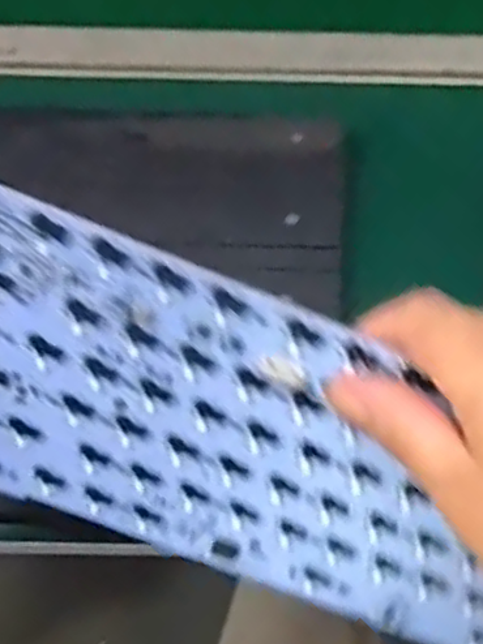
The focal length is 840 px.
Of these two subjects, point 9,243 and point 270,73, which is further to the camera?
point 270,73

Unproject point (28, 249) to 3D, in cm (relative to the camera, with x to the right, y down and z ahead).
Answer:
(-6.4, -2.1, 27.2)

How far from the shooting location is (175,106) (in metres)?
0.54

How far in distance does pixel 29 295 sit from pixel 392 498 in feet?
0.45

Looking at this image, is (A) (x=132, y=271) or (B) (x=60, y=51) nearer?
(A) (x=132, y=271)

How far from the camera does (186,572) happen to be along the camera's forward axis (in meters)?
1.09

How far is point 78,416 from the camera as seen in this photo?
302mm

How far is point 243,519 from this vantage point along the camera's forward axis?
0.31 metres

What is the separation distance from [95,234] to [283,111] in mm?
301

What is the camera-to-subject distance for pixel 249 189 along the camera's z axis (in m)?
0.50

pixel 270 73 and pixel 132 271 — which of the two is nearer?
pixel 132 271

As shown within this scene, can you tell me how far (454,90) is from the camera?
53.7 cm

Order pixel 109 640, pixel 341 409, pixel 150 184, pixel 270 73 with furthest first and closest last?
pixel 109 640, pixel 270 73, pixel 150 184, pixel 341 409

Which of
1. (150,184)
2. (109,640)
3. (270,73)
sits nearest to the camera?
(150,184)

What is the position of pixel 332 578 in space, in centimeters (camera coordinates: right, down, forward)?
(3.4, 9.8, 31.1)

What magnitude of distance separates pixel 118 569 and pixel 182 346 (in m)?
0.91

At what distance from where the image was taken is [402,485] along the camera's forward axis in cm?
28.3

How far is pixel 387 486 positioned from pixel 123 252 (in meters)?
0.12

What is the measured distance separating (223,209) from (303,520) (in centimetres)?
23.7

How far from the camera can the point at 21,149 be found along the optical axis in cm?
52.3

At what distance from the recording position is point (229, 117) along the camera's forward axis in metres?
0.54

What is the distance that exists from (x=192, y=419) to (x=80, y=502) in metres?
0.07

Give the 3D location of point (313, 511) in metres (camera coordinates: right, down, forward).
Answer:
(0.026, 0.069, 0.297)
